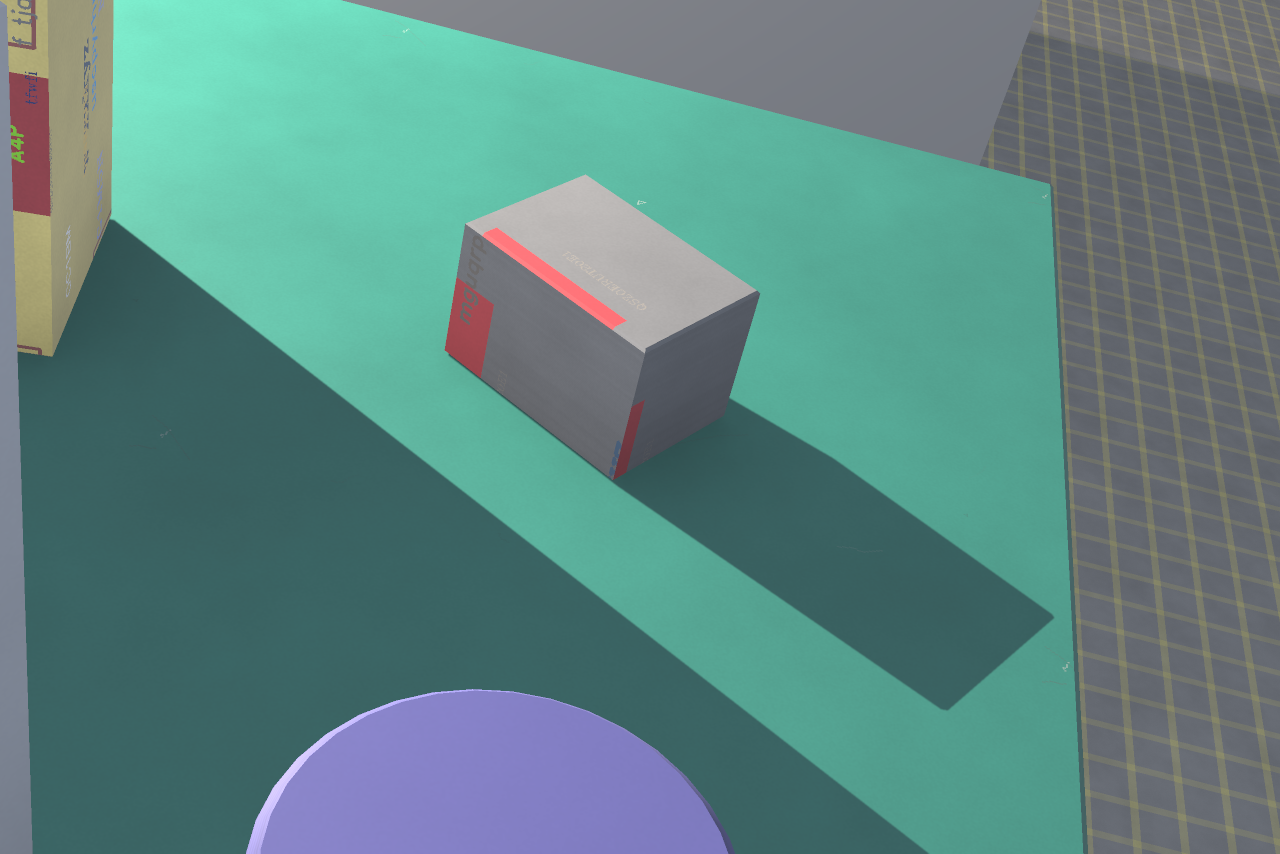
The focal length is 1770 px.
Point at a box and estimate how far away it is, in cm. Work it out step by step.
Pixel: (598, 322)
Opposite edges: (463, 235), (724, 412)
Span in pixels = √((724 - 463)² + (412 - 235)²) = 315 px
Real span ≈ 8.6 cm
Depth = focal length · real span / span in pixels = 1770 · 8.6 / 315 = 48.3 cm
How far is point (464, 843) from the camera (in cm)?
25.3
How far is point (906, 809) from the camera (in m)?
0.398
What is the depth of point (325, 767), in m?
0.258
